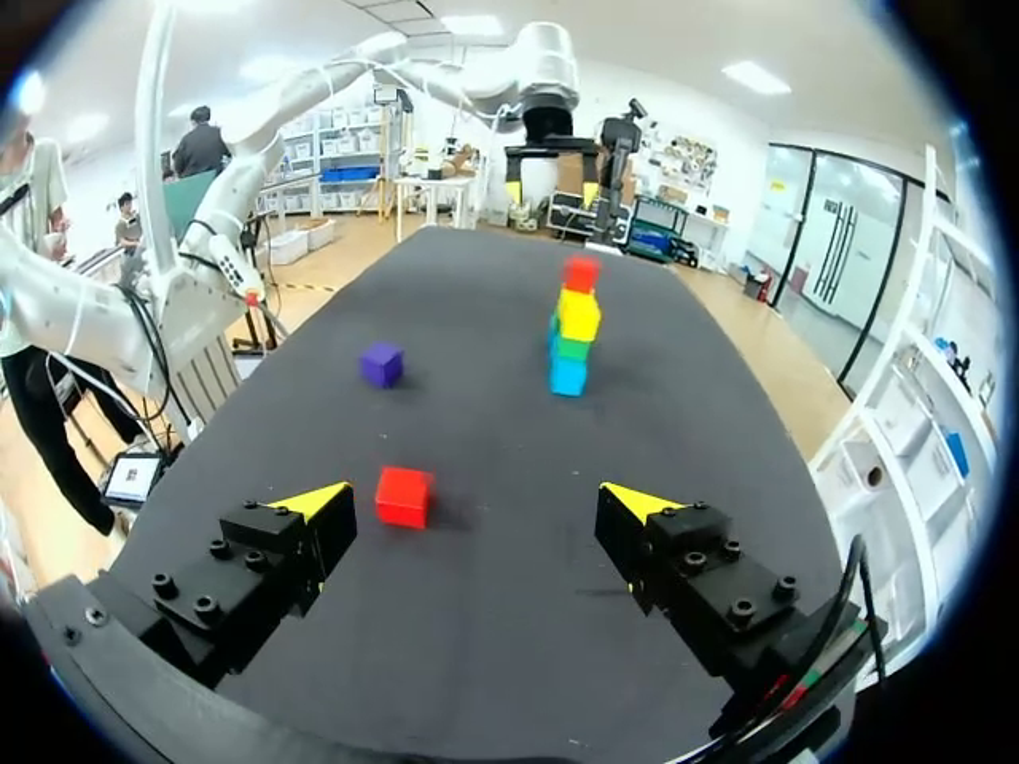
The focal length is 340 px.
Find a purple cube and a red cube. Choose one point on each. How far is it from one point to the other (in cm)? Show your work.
Purple cube: at (384, 358), depth ≈ 31.1 cm
Red cube: at (402, 494), depth ≈ 20.0 cm
Difference in the image plane ≈ 10.0 cm
Depth difference = 31.1 - 20.0 = 11.1 cm
Straight-line distance = √(difference in the image plane² + depth difference²) = √(10.0² + 11.1²) = 14.9 cm
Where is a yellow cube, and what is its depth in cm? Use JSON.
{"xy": [578, 309], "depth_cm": 30.8}
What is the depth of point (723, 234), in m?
3.71
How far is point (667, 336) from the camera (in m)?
0.47
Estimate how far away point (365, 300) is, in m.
0.47
